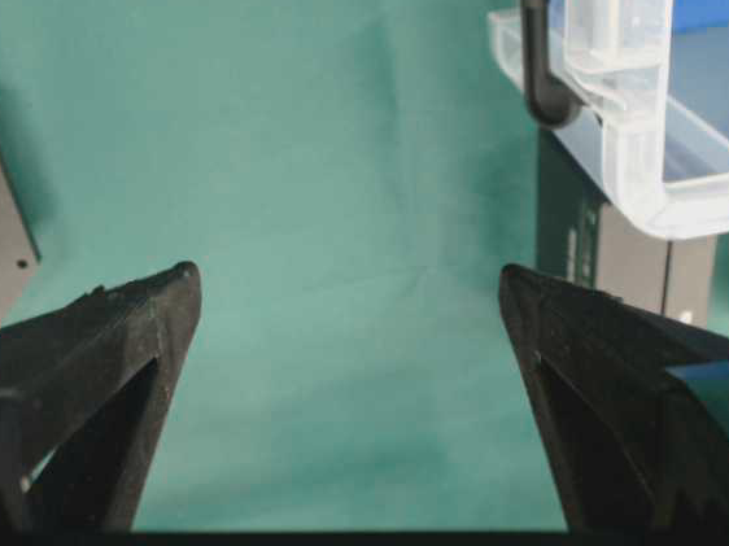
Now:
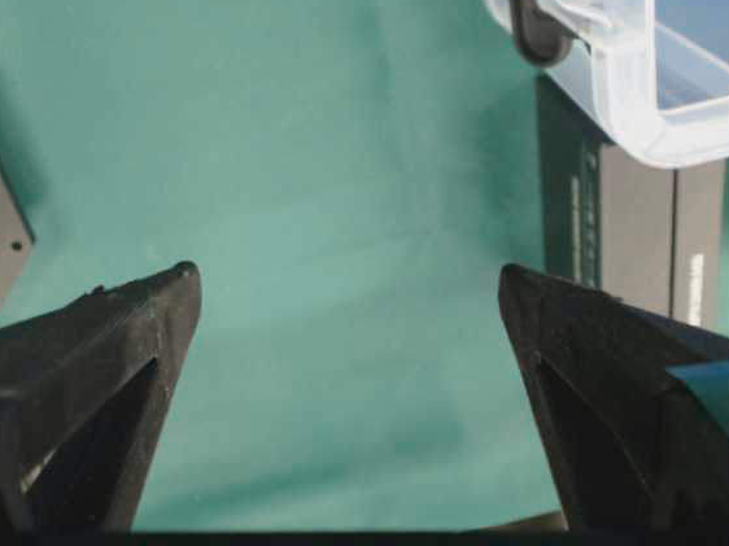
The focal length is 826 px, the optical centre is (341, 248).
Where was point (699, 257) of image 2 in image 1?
[688, 313]
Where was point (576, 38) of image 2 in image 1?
[586, 106]
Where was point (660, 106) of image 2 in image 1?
[664, 180]
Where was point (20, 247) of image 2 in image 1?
[25, 264]
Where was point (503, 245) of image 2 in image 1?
[497, 287]
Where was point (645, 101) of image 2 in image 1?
[651, 177]
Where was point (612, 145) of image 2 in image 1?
[613, 207]
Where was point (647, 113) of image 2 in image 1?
[652, 188]
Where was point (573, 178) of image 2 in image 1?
[571, 230]
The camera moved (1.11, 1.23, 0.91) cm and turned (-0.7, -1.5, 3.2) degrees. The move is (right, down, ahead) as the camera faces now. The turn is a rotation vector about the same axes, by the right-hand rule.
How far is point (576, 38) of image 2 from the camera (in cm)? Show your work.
Same point in image 1: (586, 106)
Lens distortion: small
Corrected for the turn = (586, 106) rotated by (0.7, 1.5, -3.2) degrees = (602, 80)
Parallax in y = 80 - 38 = 42 px
Pixels from centre = 80 - 248 = -168 px
Depth = (focal length * move down - pixels from centre * move ahead) / parallax = (826 * 1.23 - (-168) * 0.91) / 42 = (1015.98 - (-152.88)) / 42 = 1168.86 / 42 = 27.8 cm
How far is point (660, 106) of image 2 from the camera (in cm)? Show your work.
Same point in image 1: (664, 180)
Lens distortion: small
Corrected for the turn = (664, 180) rotated by (0.7, 1.5, -3.2) degrees = (685, 150)
Parallax in y = 150 - 106 = 44 px
Pixels from centre = 150 - 248 = -98 px
Depth = (focal length * move down - pixels from centre * move ahead) / parallax = (826 * 1.23 - (-98) * 0.91) / 44 = (1015.98 - (-89.18)) / 44 = 1105.16 / 44 = 25.1 cm
